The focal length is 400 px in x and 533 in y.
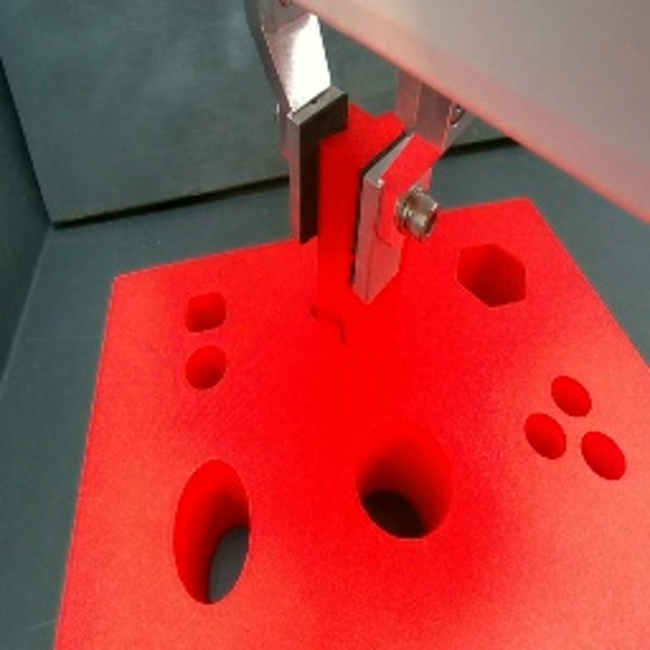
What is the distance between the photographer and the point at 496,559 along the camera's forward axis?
130 millimetres

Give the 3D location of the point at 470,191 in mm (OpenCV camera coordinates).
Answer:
(122, -81, 314)

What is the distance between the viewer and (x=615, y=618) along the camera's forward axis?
4.73 inches

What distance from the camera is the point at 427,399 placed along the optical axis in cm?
16.2

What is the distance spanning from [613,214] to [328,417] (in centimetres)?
27.3

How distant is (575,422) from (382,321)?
3.22 inches

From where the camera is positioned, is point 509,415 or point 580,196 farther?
point 580,196

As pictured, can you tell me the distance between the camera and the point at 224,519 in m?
0.17

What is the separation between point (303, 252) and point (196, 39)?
0.18m

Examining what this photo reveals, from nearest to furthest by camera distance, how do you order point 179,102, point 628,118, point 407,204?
1. point 628,118
2. point 407,204
3. point 179,102

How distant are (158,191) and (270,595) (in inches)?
10.09

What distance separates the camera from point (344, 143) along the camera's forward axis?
5.24 inches

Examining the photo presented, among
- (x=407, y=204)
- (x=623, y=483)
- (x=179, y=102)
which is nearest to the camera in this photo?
(x=407, y=204)

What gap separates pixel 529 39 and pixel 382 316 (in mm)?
114

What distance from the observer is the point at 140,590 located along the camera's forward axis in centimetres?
12.7

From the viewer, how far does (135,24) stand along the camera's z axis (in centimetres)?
29.4

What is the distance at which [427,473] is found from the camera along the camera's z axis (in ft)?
0.54

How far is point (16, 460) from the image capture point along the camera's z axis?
0.682 feet

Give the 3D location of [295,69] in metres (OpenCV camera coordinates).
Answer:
(-0.007, -0.062, 0.126)

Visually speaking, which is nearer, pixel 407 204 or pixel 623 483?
pixel 407 204

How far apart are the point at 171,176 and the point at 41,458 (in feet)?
0.58

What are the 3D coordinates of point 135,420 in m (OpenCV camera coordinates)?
(-0.073, 0.028, 0.160)
